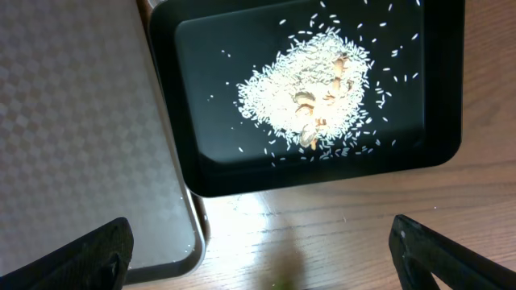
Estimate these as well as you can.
gripper tip distance to the black tray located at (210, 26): 23.2 centimetres
